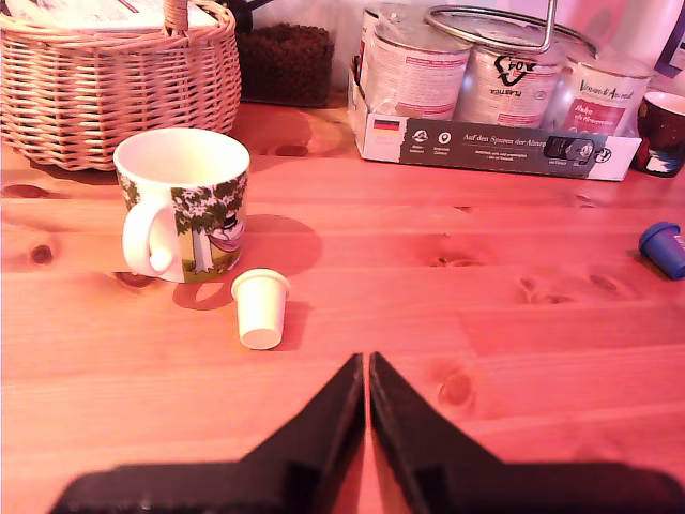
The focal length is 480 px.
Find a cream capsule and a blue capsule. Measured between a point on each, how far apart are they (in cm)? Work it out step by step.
Cream capsule: at (260, 310), depth ≈ 28.5 cm
Blue capsule: at (664, 248), depth ≈ 41.6 cm
Difference in the image plane ≈ 32.5 cm
Depth difference = 41.6 - 28.5 = 13.1 cm
Total distance = √(difference in the image plane² + depth difference²) = √(32.5² + 13.1²) = 35.0 cm
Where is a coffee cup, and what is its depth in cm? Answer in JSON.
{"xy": [184, 203], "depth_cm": 28.7}
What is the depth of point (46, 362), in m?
0.269
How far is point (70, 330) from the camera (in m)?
0.289
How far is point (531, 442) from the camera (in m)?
0.271
